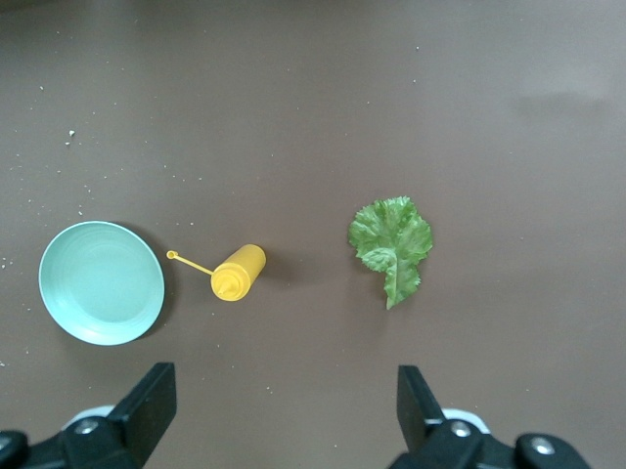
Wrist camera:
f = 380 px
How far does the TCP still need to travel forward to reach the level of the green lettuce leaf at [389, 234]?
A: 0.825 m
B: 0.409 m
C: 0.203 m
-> B
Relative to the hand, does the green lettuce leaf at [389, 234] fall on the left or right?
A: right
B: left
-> A
